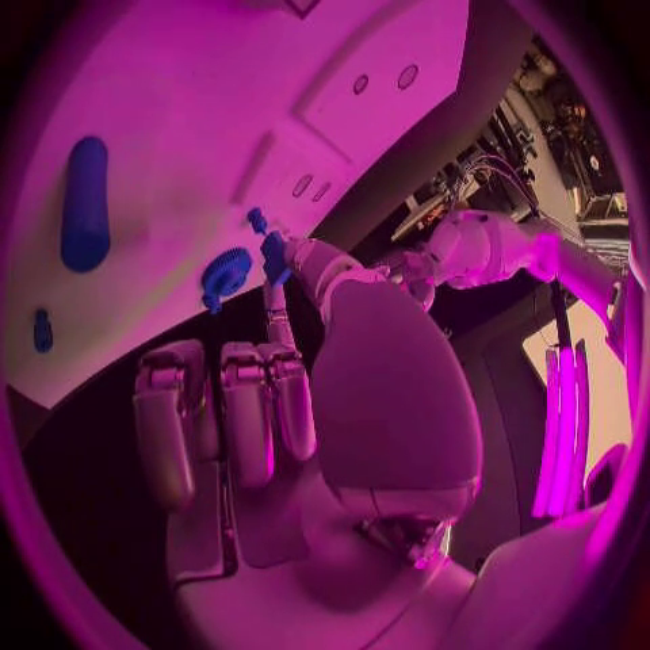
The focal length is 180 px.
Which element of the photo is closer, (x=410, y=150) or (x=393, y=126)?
(x=393, y=126)

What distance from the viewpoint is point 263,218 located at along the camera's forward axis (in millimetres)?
145

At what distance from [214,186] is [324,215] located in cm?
19.0

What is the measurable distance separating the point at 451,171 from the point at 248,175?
1.44 metres

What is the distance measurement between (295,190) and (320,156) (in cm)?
3.3

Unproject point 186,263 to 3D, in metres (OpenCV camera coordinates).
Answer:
(-0.115, -0.042, 0.131)

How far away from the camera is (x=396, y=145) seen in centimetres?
18.5

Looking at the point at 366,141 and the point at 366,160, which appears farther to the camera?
the point at 366,160

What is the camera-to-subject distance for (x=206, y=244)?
0.13m

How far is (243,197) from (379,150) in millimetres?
168

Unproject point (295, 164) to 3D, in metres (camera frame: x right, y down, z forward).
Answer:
(-0.019, -0.098, 0.121)

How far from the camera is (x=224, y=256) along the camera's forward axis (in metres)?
0.16

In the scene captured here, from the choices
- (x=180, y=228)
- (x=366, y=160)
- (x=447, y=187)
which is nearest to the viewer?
(x=180, y=228)

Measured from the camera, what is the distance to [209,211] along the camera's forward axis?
0.11 metres

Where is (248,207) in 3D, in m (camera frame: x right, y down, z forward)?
(-0.060, -0.078, 0.137)

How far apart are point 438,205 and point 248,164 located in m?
1.59

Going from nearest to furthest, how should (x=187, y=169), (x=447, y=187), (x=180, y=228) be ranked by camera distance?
(x=187, y=169) → (x=180, y=228) → (x=447, y=187)

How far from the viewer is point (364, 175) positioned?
8.49 inches

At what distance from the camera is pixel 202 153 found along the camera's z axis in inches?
2.78

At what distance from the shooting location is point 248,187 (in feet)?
0.36

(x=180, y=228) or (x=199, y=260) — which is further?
(x=199, y=260)

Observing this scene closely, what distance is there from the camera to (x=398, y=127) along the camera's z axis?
0.15 m
